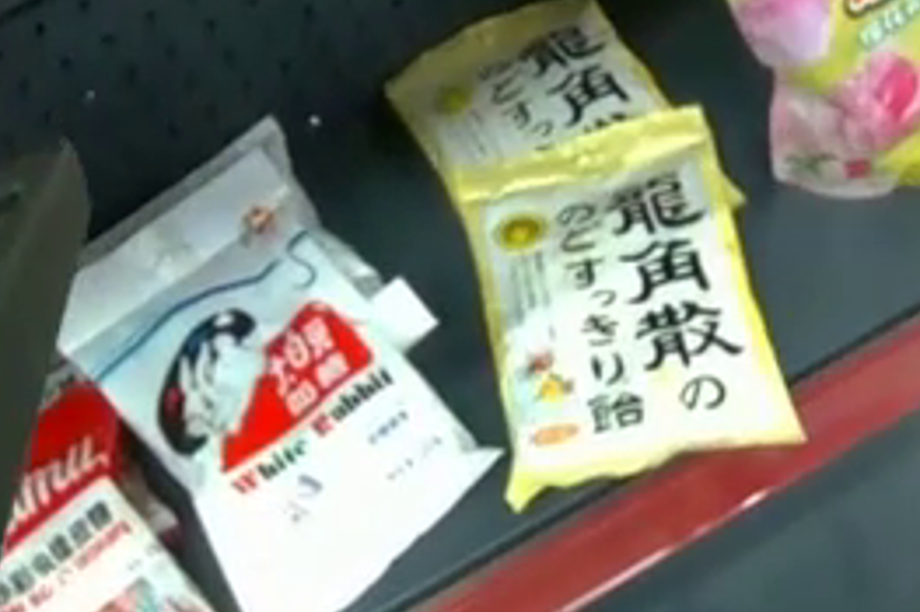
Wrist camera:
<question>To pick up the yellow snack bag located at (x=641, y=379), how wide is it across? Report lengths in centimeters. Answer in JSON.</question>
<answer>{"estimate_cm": 12.3}</answer>
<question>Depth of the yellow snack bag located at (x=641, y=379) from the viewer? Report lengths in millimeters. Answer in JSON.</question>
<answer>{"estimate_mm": 519}</answer>
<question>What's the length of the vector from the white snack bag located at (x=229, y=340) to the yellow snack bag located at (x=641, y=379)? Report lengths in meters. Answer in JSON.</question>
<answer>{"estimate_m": 0.197}</answer>
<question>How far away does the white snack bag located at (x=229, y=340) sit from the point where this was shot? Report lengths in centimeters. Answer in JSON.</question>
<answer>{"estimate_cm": 55.9}</answer>
